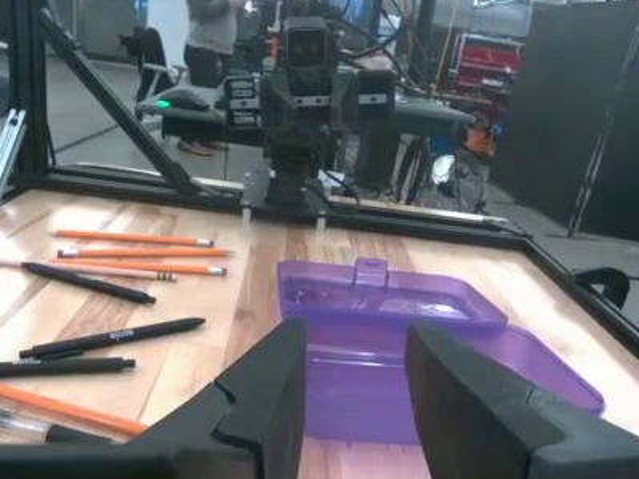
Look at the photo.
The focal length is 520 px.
The distance from the surface at 428,104 to the surface at 217,386 is 137.8 centimeters.
In the comparison between the surface at 428,104 and the surface at 486,144, the closer to the camera is the surface at 428,104.
Of the surface at 274,239 and the surface at 217,386, the more remote from the camera is the surface at 274,239.
The depth of the surface at 444,263 is 69.4 centimeters.
The z-distance from the camera to the surface at 529,340 is 44.2 centimeters.
From where the picture was taken, the surface at 534,249 is about 76.4 centimeters away.
The distance separating the surface at 529,340 and the surface at 444,263 is roughly 25.7 centimeters.
